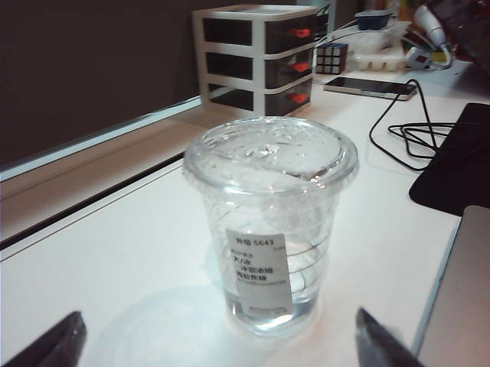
* **the cup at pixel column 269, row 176 along-axis offset from the gripper tips:** 0.084 metres
* **left or right from the fingertips to the cup:** Right
